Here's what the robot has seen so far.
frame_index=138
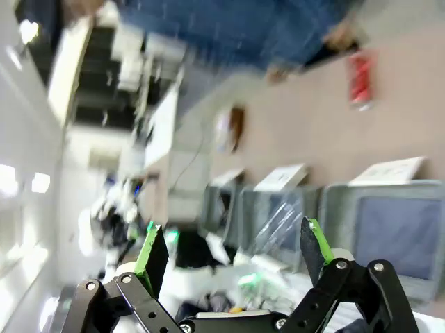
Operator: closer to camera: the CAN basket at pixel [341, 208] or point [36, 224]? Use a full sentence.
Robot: Of point [36, 224] and the CAN basket at pixel [341, 208], the one nearer the lens is the CAN basket at pixel [341, 208].
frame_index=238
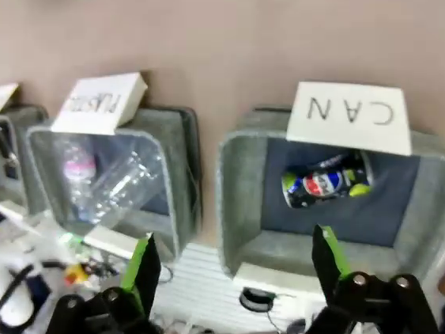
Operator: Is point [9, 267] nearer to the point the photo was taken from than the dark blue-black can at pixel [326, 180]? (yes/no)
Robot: No.
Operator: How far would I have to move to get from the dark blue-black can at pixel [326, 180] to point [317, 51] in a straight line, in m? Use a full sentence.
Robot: Going straight from the dark blue-black can at pixel [326, 180] to point [317, 51] covers 0.16 m.
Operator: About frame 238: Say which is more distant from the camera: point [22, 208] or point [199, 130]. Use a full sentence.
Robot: Measured from the camera, the farther of point [22, 208] and point [199, 130] is point [22, 208].
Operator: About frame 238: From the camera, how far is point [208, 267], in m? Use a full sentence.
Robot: The camera sees point [208, 267] at a depth of 0.73 m.
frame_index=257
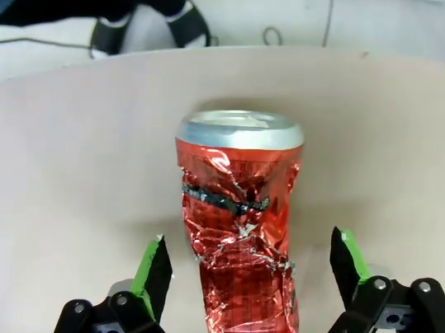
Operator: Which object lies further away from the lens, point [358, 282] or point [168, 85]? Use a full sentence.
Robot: Of the pair point [358, 282] and point [168, 85], the one farther out is point [168, 85].
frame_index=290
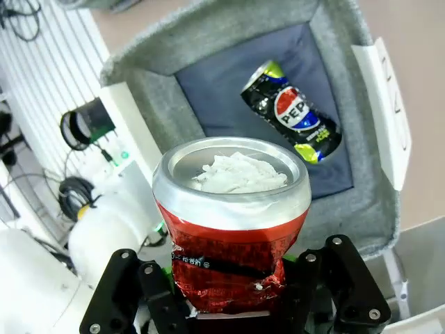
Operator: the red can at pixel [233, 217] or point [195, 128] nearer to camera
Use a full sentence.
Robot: The nearer to the camera, of the red can at pixel [233, 217] and point [195, 128], is the red can at pixel [233, 217].
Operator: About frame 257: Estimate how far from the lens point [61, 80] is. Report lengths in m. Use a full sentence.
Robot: From the lens, point [61, 80] is about 0.14 m away.
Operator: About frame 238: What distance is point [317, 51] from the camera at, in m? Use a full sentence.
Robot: In camera coordinates, point [317, 51] has a depth of 0.32 m.
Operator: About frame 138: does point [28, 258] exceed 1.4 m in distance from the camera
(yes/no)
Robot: Yes.
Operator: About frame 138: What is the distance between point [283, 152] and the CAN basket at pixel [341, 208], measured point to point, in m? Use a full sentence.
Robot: The direct distance between point [283, 152] and the CAN basket at pixel [341, 208] works out to 0.31 m.
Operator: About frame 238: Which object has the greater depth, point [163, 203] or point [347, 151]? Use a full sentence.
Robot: Of point [163, 203] and point [347, 151], the one farther from the camera is point [163, 203].
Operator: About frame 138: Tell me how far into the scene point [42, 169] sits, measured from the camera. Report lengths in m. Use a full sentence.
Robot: The distance between the lens and point [42, 169] is 3.59 m.
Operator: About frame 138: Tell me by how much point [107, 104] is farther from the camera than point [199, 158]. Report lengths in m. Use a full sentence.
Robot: Relative to the camera, point [107, 104] is deeper than point [199, 158] by 3.00 m.
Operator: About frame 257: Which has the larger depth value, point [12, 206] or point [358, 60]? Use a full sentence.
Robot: Depth comparison of point [12, 206] and point [358, 60]: the farther is point [12, 206].
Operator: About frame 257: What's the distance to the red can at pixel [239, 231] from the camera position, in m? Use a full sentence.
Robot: The red can at pixel [239, 231] appears at a camera distance of 0.12 m.
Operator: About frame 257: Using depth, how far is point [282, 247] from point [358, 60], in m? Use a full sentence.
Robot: In the real scene, point [282, 247] and point [358, 60] are separated by 0.10 m, point to point.
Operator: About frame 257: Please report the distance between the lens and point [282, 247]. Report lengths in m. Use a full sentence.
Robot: Point [282, 247] has a depth from the camera of 0.12 m.
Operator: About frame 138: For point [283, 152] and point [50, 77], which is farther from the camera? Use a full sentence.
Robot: Comparing how far point [283, 152] and point [50, 77] are from the camera, the farther is point [50, 77].
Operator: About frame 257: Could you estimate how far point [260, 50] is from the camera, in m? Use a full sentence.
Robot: Looking through the camera, point [260, 50] is about 0.13 m away.
